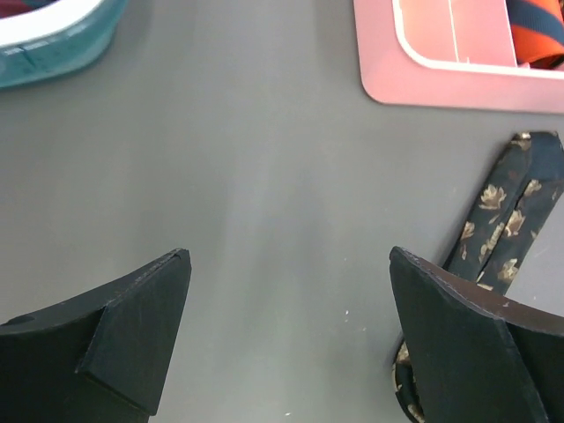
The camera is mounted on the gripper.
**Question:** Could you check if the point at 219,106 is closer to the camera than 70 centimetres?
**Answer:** yep

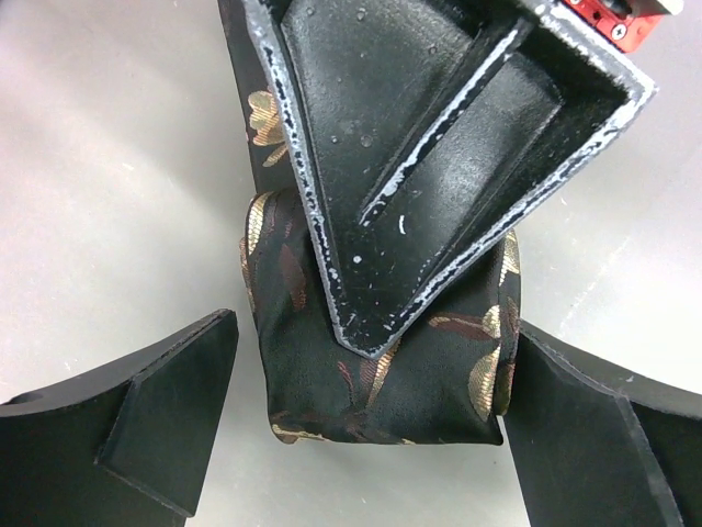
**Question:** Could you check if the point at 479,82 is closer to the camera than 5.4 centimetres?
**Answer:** nope

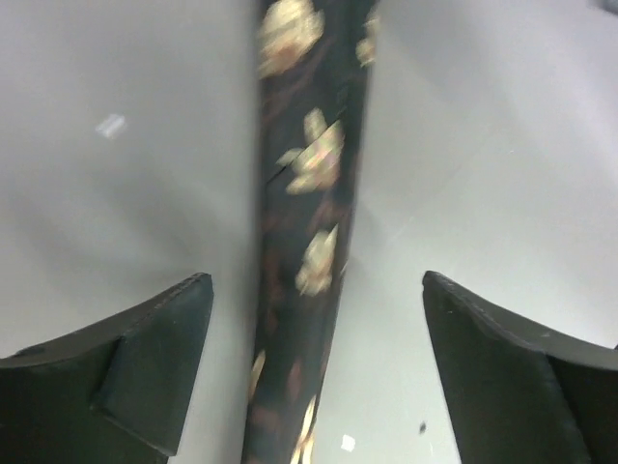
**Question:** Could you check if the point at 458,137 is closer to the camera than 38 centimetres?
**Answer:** yep

